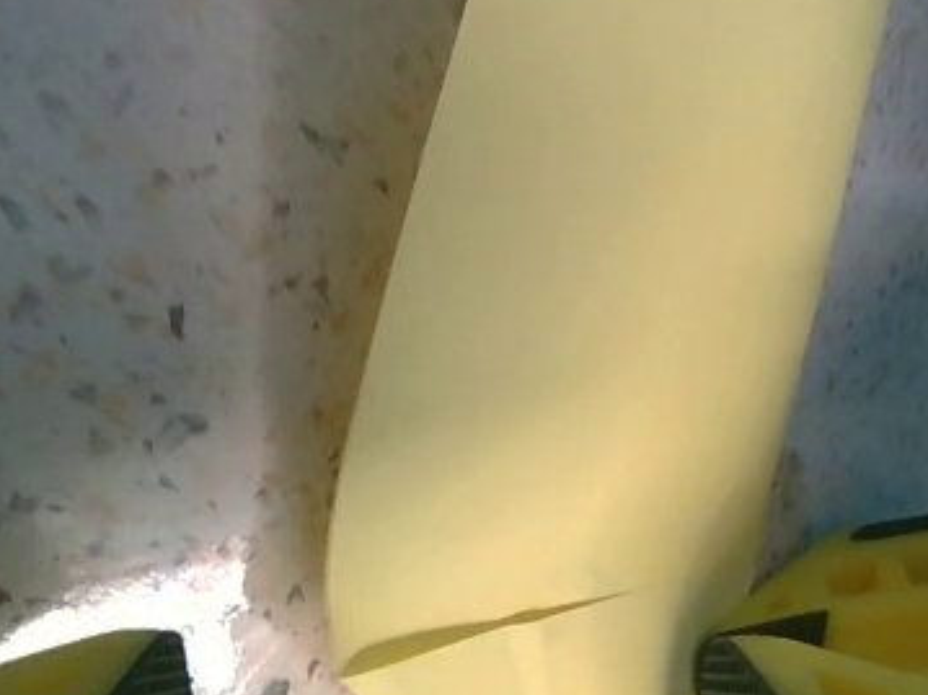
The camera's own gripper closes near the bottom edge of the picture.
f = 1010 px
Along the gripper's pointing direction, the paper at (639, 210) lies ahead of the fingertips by 6.0 cm.
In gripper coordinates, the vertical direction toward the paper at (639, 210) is up.
